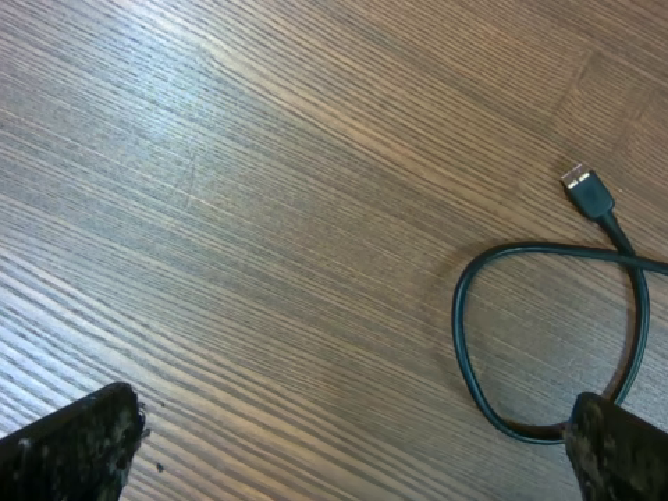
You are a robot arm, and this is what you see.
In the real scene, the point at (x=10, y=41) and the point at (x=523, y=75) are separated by 24.0 cm, point to point.
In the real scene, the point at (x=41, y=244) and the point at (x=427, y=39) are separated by 20.8 cm, point to point.
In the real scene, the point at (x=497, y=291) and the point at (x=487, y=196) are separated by 4.8 cm, point to point.
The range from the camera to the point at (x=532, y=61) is 21.4 cm.
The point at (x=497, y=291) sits 22.2 cm from the camera.
